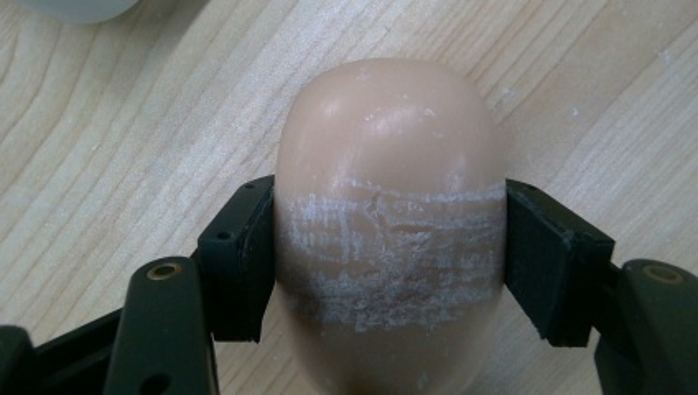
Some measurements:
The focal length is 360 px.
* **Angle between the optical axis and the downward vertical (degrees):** 10
